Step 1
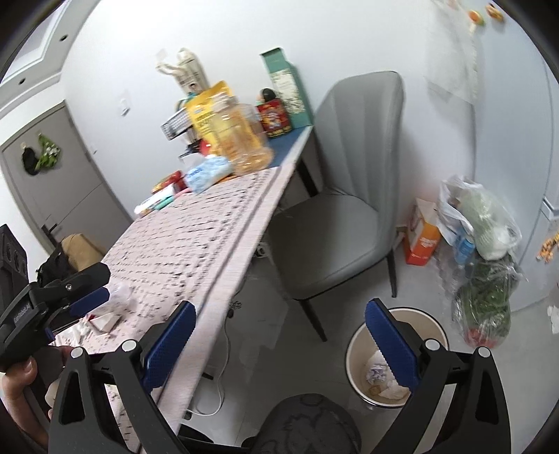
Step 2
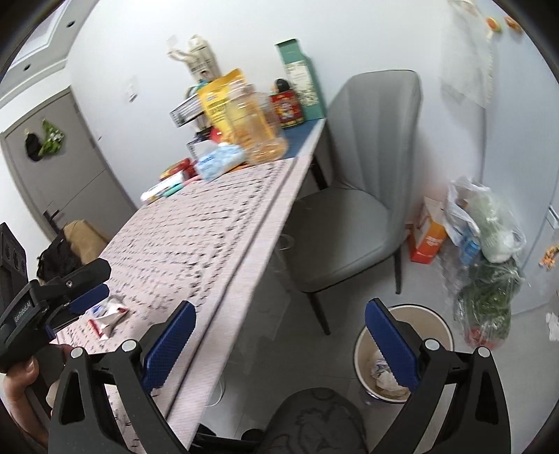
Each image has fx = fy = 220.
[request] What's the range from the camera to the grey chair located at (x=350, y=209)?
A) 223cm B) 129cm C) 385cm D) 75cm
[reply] D
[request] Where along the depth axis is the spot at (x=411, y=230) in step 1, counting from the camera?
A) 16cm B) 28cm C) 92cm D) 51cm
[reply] C
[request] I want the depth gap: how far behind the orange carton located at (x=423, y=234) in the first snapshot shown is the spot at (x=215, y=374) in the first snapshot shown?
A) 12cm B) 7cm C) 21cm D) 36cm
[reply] A
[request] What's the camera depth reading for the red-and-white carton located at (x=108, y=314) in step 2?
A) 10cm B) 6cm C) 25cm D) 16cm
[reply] C
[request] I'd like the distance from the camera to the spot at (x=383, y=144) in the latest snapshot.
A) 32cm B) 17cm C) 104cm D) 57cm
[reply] D
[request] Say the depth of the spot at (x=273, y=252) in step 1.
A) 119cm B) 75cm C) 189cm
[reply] B
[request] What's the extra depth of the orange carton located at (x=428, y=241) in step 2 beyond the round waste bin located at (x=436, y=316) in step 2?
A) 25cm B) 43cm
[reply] B
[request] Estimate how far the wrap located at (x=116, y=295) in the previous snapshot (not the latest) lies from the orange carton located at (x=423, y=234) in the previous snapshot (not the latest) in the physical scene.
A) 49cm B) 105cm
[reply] B
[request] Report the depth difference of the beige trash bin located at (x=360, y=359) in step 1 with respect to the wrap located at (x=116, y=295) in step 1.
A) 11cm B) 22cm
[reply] B
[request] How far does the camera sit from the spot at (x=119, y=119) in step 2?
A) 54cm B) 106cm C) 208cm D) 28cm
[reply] B
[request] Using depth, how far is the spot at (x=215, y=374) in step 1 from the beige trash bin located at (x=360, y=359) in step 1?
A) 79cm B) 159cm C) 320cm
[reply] A
